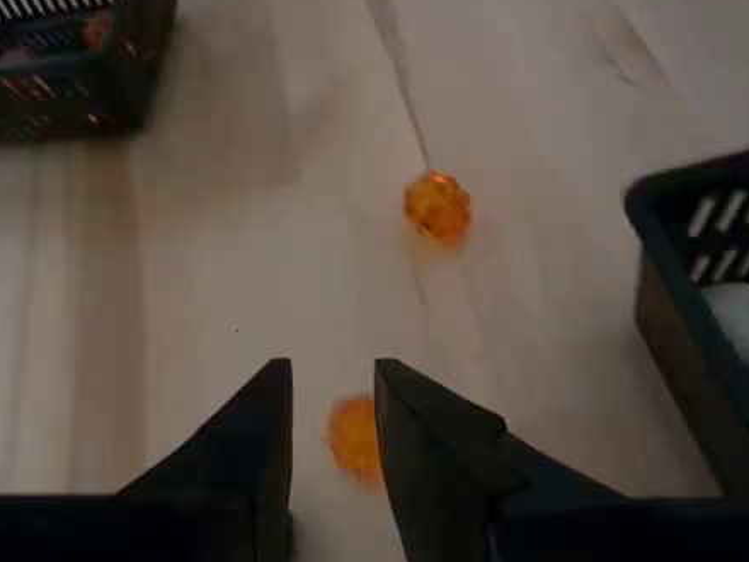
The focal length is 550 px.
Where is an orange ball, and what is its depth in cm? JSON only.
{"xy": [438, 200], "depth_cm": 18.0}
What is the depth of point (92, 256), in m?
0.218
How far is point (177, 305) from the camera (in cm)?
19.8
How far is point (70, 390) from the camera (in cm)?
19.2
